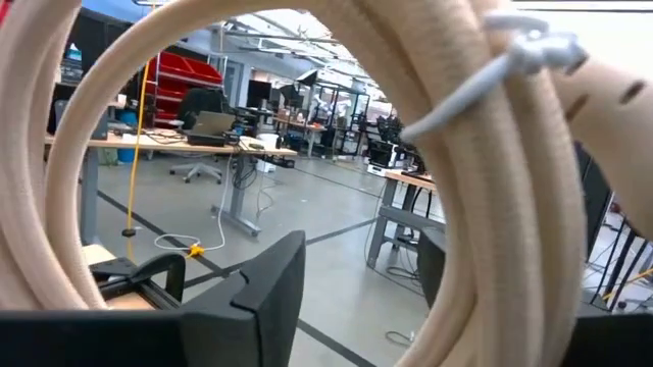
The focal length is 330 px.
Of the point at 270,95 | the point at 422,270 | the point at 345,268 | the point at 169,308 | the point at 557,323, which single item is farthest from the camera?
the point at 270,95

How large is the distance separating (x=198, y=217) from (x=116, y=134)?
1.212m

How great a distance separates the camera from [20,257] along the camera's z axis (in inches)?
3.01

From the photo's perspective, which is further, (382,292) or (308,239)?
(308,239)

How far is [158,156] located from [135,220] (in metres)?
2.548

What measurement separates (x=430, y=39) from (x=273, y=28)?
18.714 ft

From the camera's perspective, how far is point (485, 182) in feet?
0.160

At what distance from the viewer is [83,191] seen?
223.7cm

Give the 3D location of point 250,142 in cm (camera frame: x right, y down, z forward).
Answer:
(-69.4, -39.1, 296.3)

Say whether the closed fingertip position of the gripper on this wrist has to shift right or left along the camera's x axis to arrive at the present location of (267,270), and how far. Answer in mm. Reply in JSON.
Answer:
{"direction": "left", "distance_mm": 24}

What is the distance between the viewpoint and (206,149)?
2.381 m

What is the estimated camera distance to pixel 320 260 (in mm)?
2754

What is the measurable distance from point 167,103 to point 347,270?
343.0cm

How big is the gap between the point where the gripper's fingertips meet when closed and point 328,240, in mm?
3133

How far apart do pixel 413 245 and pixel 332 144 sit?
2.864 m

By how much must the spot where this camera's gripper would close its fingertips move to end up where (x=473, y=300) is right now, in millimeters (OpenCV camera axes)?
(14, 1, -54)

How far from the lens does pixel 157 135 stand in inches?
93.43

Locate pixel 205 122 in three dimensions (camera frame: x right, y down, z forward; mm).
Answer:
(-994, -512, 2674)

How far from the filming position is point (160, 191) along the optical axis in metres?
3.637

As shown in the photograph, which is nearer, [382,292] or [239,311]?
[239,311]

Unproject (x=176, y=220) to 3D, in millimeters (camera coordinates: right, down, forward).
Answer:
(-1366, 317, 2954)

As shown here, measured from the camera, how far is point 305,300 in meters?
2.134

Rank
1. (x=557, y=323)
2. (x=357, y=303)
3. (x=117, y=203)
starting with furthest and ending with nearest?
(x=117, y=203) → (x=357, y=303) → (x=557, y=323)

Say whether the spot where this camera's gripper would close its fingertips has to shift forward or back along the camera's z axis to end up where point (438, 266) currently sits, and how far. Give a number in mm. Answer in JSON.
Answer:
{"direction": "back", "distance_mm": 22}

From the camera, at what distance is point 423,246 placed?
3.87 inches

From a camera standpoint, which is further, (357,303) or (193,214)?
(193,214)

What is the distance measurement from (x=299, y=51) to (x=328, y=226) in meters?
2.954
